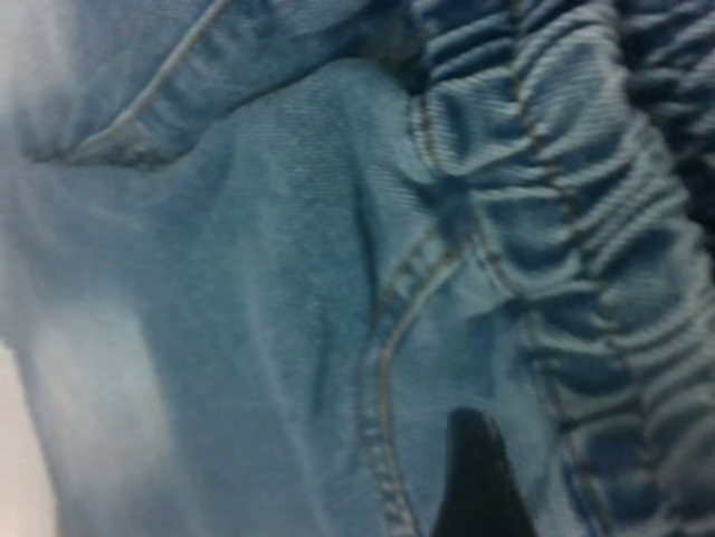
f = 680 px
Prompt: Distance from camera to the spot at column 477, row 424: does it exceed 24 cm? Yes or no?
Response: No

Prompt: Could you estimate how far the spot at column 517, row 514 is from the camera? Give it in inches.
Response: I'd estimate 3.6 in.

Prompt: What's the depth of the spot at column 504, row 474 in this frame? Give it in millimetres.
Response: 100 mm.

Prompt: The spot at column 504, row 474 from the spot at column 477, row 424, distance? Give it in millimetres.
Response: They're about 17 mm apart.

